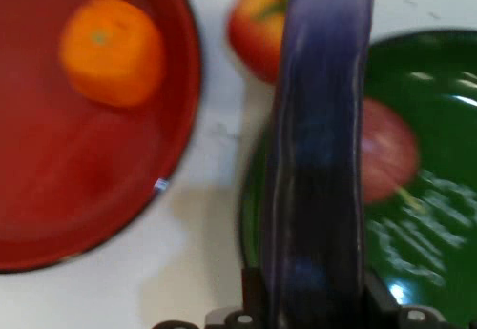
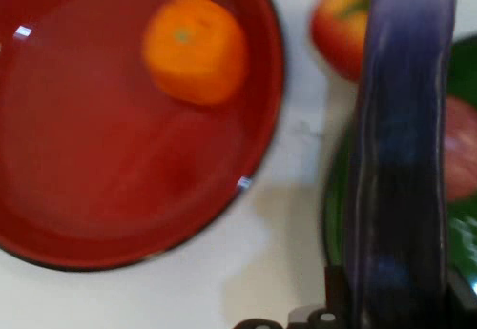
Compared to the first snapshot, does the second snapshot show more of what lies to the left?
Yes
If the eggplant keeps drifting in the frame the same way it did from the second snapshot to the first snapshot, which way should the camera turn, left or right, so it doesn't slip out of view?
Left
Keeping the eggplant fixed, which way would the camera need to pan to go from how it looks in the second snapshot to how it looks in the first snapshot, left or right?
Right
